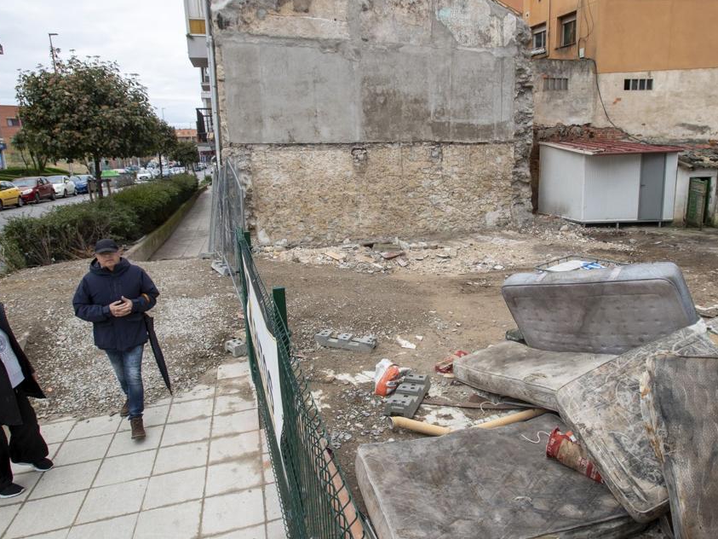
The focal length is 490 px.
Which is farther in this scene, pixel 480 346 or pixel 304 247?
pixel 304 247

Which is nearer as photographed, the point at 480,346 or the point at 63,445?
the point at 63,445

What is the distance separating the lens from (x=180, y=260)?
9.60 metres

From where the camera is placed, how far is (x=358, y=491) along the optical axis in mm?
3354

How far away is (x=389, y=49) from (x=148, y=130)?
6.12 meters

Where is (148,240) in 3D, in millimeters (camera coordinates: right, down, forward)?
(-4822, -694, 11869)

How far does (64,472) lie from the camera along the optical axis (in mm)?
3822

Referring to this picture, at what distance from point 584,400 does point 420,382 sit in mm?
1703

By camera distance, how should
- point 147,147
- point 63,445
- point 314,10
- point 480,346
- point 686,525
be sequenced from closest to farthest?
point 686,525 → point 63,445 → point 480,346 → point 314,10 → point 147,147

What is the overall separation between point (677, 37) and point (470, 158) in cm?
892

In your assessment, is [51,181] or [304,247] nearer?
[304,247]

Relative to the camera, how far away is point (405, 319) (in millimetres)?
6669

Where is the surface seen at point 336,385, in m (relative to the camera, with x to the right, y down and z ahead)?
(-0.21, 1.12, 4.88)

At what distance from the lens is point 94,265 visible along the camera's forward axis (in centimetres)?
407

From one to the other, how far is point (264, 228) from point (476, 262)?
16.2ft

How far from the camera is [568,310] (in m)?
4.27

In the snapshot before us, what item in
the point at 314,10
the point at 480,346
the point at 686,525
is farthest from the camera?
the point at 314,10

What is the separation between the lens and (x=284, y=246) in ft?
38.8

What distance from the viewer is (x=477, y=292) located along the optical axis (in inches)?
316

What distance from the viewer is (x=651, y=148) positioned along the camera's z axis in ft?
43.9

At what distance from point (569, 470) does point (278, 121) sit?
9797 mm

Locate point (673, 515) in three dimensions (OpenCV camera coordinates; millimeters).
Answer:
(1612, 1259, 2416)

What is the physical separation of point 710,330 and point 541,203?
42.6 feet
